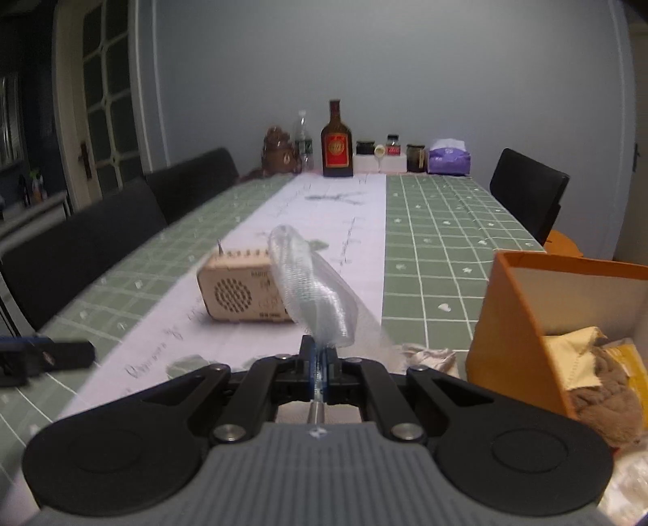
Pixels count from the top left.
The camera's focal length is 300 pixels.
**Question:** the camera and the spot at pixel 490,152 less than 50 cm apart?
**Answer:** nope

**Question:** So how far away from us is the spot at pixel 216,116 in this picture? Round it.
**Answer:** 107 cm

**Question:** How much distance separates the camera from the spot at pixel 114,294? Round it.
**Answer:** 41 cm

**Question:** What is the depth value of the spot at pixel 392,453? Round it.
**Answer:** 5 cm

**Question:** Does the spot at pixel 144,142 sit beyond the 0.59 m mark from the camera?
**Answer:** yep

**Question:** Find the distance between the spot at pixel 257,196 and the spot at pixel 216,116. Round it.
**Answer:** 56 cm

